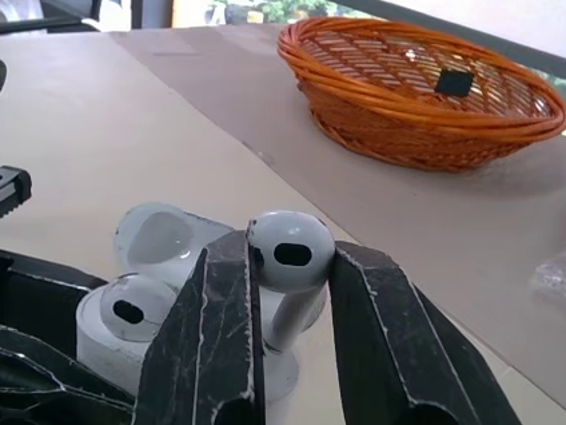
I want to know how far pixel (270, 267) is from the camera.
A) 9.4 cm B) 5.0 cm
A)

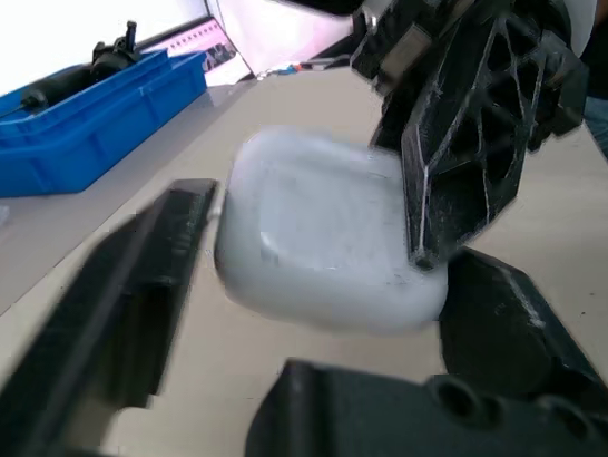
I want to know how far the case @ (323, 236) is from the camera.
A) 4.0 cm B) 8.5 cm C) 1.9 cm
B)

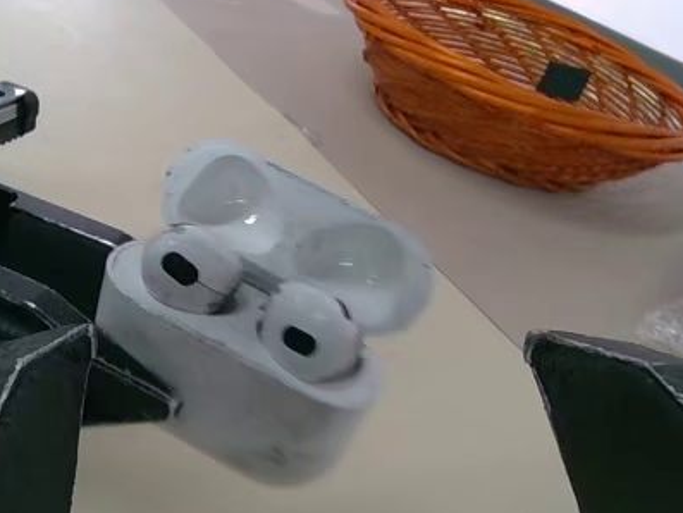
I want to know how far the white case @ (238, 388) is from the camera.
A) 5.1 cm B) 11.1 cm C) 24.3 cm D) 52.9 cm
B)

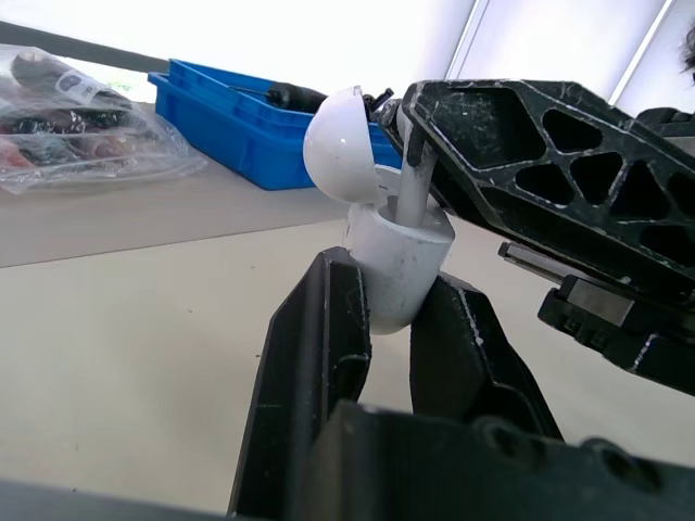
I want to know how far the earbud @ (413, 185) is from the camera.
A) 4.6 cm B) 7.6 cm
B)

